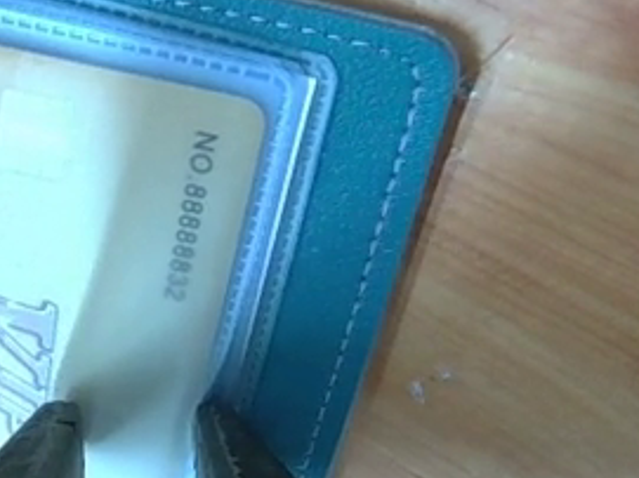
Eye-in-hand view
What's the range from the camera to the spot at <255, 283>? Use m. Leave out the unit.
0.134

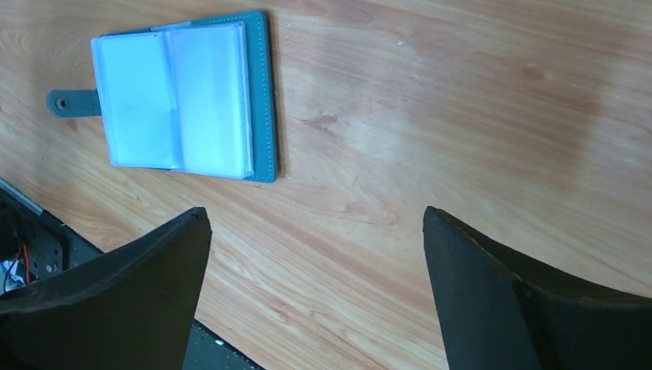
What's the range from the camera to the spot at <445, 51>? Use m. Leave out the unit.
0.195

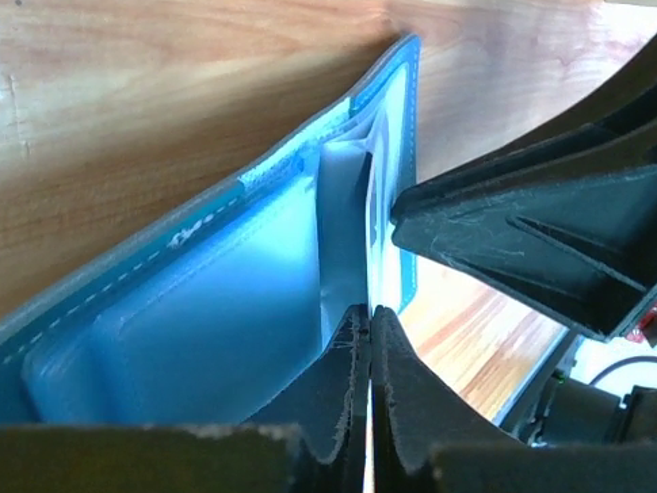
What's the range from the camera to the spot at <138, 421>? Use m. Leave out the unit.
0.117

